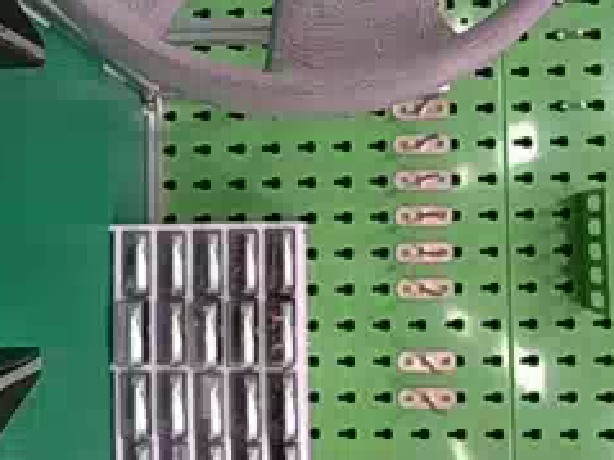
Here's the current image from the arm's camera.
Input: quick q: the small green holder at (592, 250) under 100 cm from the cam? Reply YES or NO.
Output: YES.
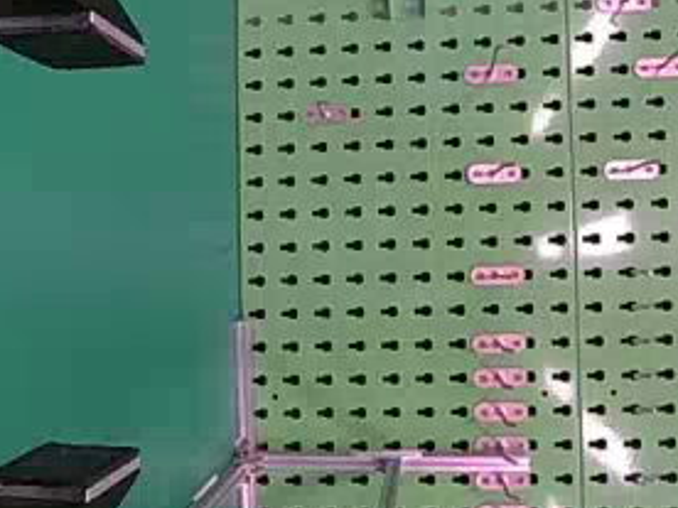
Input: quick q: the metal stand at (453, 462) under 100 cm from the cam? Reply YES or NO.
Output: YES.
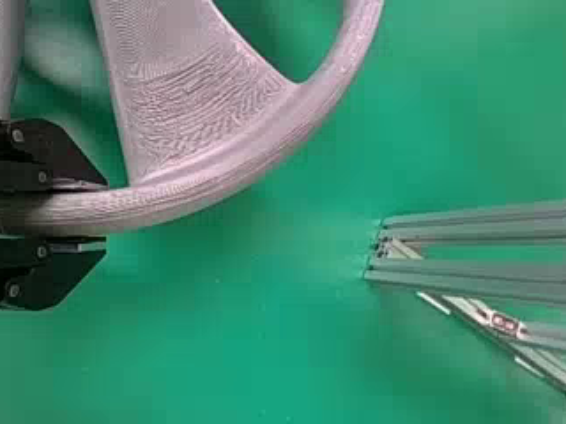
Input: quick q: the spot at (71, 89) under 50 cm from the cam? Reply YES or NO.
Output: YES.
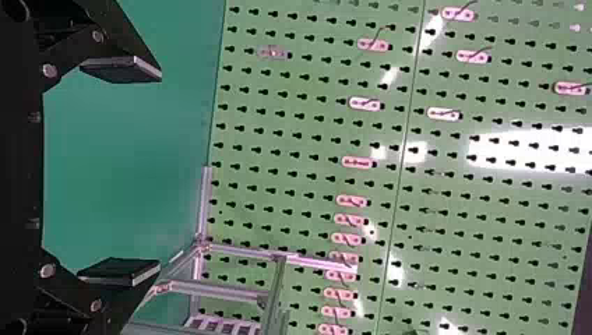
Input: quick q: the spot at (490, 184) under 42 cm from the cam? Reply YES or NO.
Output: NO.
